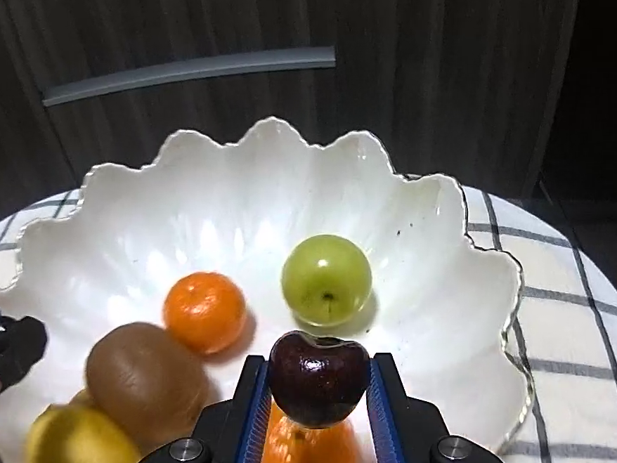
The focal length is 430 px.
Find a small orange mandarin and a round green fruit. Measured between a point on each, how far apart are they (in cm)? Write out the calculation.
Small orange mandarin: pixel (206, 304), depth ~ 21.8 cm
Round green fruit: pixel (327, 283), depth ~ 21.7 cm
Difference across the image ~ 6.3 cm
Depth difference = 21.8 - 21.7 = 0.1 cm
Distance = sqrt(difference across the image**2 + depth difference**2) = sqrt(6.3**2 + 0.1**2) = 6.3 cm
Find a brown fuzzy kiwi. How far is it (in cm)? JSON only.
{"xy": [143, 381], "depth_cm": 17.6}
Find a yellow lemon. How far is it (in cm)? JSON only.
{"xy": [79, 448], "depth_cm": 14.6}
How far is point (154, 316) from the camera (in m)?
0.260
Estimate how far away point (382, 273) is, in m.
0.255
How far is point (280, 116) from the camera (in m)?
0.761
